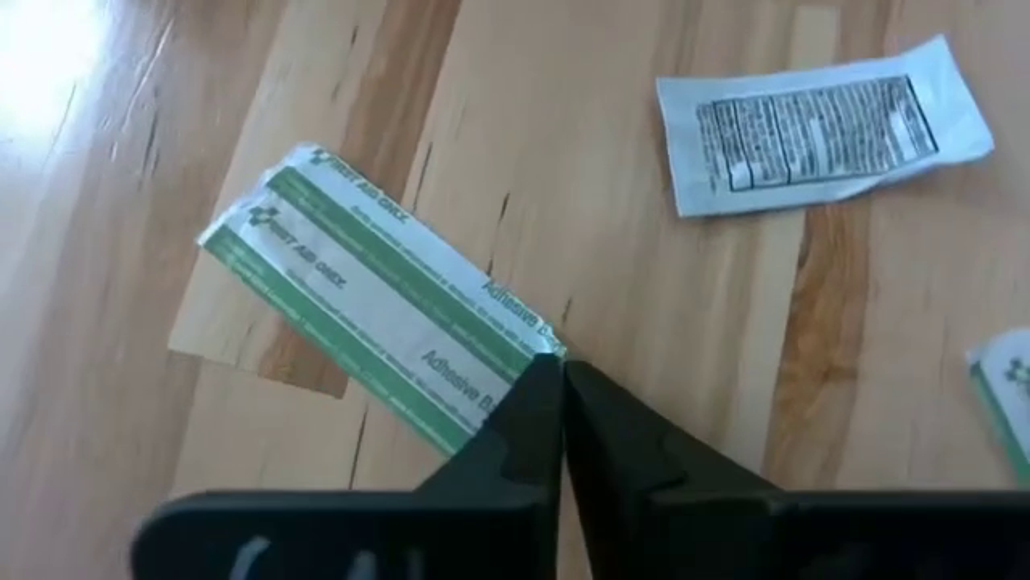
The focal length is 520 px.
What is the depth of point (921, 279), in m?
0.090
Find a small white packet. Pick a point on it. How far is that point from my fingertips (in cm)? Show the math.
Where the fingertips would meet: pixel (567, 384), depth ~ 11.0 cm
Small white packet: pixel (789, 139), depth ~ 9.5 cm
Ahead = object depth - fingertip depth = 9.5 - 11.0 = -1.5 cm
Right of the fingertips ~ 4.0 cm
Down from the fingertips ~ -4.7 cm
Distance = sqrt(ahead**2 + right**2 + down**2) = sqrt((-1.5)**2 + 4.0**2 + (-4.7)**2) = 6.4 cm
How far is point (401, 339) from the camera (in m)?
0.099
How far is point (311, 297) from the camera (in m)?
0.103
